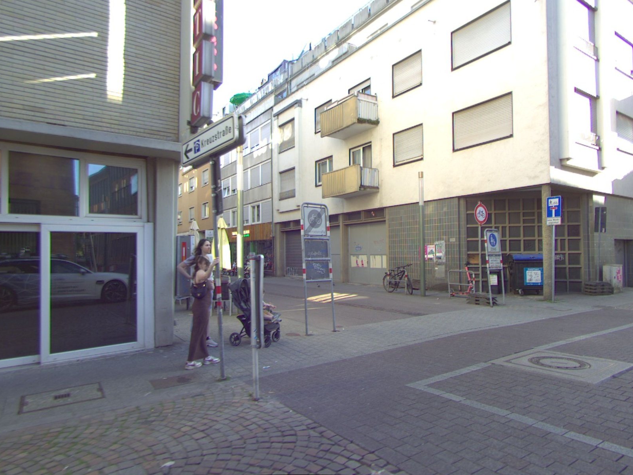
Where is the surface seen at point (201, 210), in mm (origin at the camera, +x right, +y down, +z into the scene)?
(-12222, -2788, 41079)

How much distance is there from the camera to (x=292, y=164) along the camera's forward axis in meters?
25.1

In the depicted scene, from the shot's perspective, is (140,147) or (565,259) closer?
(140,147)

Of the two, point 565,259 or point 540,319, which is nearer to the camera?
point 540,319

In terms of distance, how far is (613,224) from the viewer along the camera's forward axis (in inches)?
627

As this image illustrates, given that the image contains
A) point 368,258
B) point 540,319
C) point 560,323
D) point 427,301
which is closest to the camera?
point 560,323

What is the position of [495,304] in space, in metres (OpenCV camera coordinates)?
(5.04, 1.83, 11.16)

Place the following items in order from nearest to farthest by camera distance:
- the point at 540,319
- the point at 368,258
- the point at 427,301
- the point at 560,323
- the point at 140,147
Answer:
the point at 140,147 < the point at 560,323 < the point at 540,319 < the point at 427,301 < the point at 368,258

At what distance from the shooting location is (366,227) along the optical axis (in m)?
20.3

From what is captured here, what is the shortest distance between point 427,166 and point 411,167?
0.89 metres

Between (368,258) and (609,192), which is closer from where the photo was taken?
(609,192)

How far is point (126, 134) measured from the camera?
5823 mm

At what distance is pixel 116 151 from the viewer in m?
6.14

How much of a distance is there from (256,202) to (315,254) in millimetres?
22513

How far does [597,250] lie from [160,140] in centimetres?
1596

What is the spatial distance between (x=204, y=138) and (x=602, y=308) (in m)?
11.0

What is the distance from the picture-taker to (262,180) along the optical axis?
28901 mm

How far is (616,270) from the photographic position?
1493 centimetres

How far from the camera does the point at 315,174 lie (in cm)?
2356

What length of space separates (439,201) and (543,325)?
8.56 m

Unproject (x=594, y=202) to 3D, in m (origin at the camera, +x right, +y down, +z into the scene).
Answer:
(10.44, -1.26, 15.02)

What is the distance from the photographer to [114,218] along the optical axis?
6.19 metres

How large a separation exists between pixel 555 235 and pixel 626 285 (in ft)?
13.4
